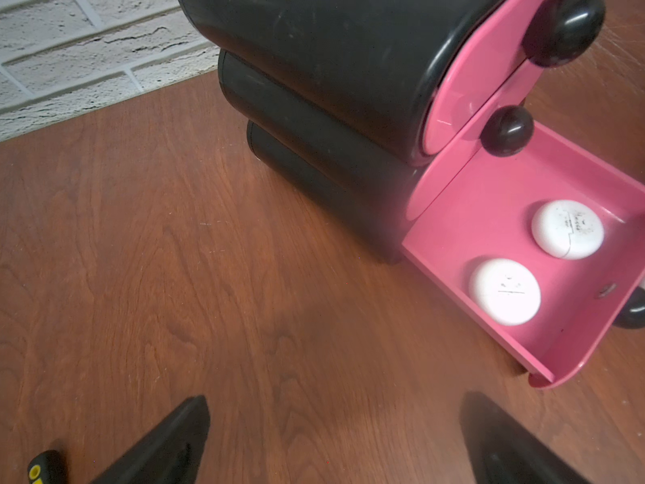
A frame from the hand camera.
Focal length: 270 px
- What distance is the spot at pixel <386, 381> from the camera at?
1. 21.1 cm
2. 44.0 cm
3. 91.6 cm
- 1
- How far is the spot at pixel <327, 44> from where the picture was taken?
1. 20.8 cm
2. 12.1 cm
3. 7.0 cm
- 2
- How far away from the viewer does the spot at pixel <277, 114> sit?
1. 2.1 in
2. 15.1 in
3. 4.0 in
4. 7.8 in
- 4
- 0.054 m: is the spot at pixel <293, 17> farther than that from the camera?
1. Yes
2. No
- 1
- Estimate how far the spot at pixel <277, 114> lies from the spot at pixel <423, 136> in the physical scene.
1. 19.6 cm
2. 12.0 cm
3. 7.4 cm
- 2
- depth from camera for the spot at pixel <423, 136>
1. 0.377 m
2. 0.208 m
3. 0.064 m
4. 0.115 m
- 4
